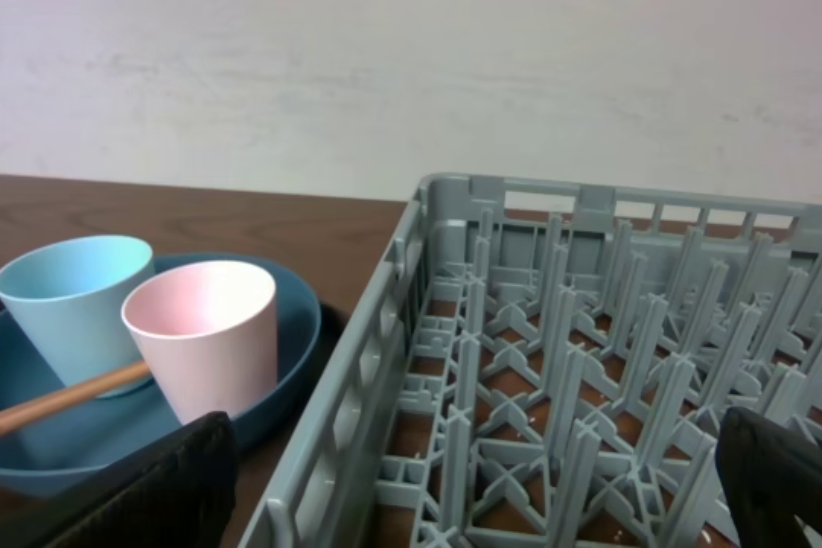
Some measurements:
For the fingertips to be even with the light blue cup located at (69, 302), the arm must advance 15.7 cm.
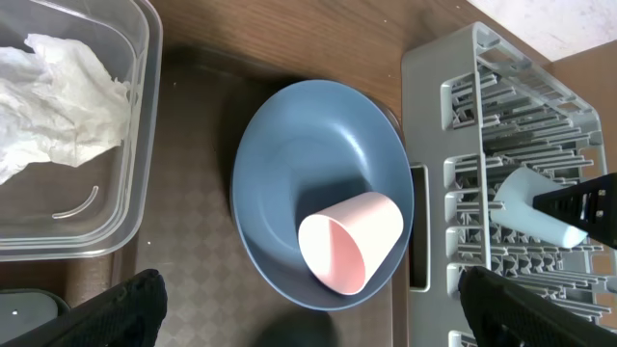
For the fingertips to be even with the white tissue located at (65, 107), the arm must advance 9.0 cm.
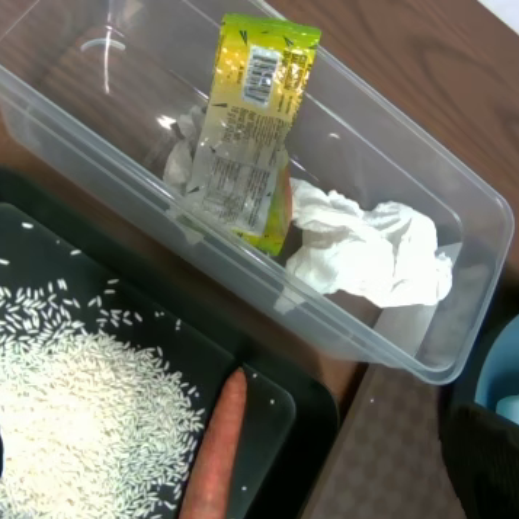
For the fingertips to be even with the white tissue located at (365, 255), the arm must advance 20.5 cm.
